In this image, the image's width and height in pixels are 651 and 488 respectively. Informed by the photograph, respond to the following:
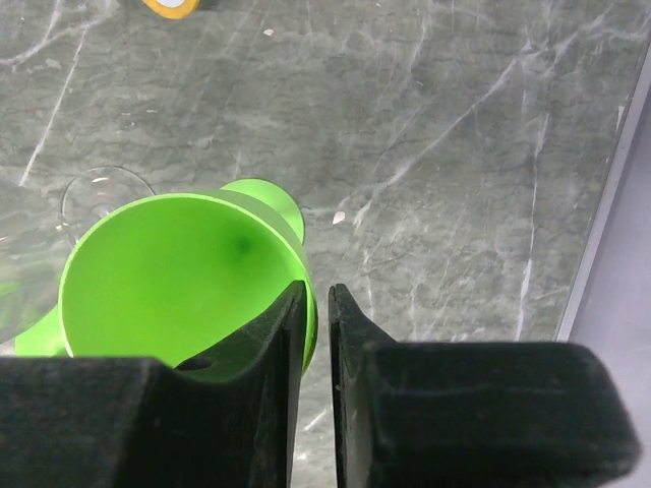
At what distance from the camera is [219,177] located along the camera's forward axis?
0.281 m

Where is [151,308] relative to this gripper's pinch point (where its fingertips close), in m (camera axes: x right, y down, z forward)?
(-0.072, 0.011, 0.015)

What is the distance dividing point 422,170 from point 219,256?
161 millimetres

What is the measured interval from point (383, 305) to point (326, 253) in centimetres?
6.2

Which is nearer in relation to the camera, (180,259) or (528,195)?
(180,259)

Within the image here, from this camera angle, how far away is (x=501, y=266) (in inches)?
12.29

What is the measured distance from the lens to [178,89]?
0.876 ft

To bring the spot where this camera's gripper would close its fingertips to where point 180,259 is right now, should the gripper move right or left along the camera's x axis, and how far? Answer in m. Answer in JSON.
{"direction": "left", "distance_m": 0.066}

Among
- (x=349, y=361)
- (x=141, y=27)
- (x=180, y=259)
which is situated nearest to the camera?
(x=349, y=361)

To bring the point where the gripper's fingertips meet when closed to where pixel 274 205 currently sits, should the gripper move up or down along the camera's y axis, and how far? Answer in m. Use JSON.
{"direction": "up", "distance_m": 0.042}

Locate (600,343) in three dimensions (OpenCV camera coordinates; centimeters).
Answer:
(22.0, 8.4, 32.6)

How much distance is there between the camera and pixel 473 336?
323 mm

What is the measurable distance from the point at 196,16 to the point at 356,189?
0.510 ft

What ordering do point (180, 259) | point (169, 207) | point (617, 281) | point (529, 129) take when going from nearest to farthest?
point (169, 207) < point (180, 259) < point (529, 129) < point (617, 281)

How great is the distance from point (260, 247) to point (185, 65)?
0.138 meters

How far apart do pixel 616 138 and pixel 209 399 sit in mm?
358

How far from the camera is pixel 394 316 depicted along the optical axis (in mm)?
314

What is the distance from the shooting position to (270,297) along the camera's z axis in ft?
0.690

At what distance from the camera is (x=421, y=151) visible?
288mm

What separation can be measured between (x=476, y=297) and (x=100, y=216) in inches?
11.31

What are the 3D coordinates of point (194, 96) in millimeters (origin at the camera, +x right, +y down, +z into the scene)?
(-93, -98, 269)

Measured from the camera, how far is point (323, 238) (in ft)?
0.972

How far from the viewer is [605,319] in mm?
327

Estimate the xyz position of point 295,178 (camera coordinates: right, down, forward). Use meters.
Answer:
(-0.027, -0.045, 0.285)

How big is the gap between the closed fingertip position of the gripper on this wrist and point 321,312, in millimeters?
164
